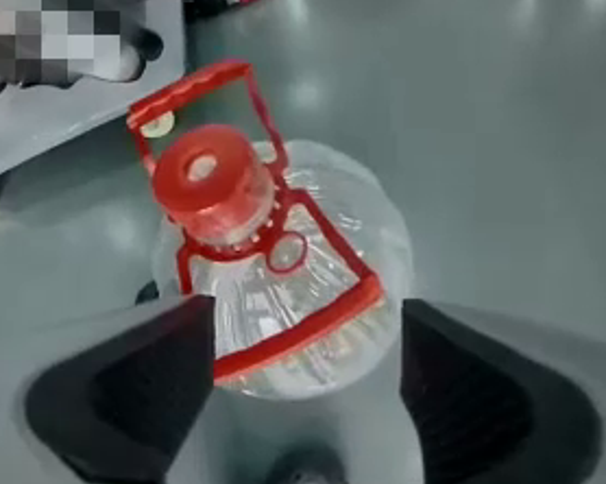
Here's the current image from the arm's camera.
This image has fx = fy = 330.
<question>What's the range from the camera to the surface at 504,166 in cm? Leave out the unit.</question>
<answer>67.3</answer>
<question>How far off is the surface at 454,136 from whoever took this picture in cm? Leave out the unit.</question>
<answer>72.6</answer>
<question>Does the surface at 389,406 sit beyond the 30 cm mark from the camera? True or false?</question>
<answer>True.</answer>
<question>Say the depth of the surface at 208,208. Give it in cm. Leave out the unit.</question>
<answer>16.4</answer>
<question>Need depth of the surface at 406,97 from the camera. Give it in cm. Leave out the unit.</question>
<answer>79.1</answer>
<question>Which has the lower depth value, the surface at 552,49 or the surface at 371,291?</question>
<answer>surface at 371,291</answer>
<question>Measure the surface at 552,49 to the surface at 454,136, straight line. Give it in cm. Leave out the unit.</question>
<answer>50.7</answer>
